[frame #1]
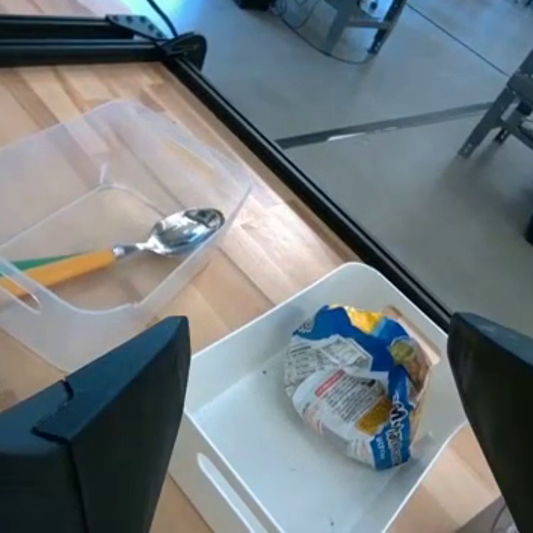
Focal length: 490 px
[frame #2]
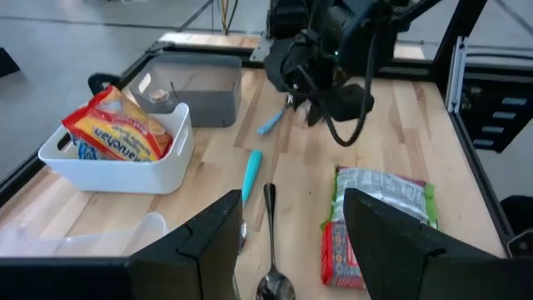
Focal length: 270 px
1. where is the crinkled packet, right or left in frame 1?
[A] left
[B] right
B
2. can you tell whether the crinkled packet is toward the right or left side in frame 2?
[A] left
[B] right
A
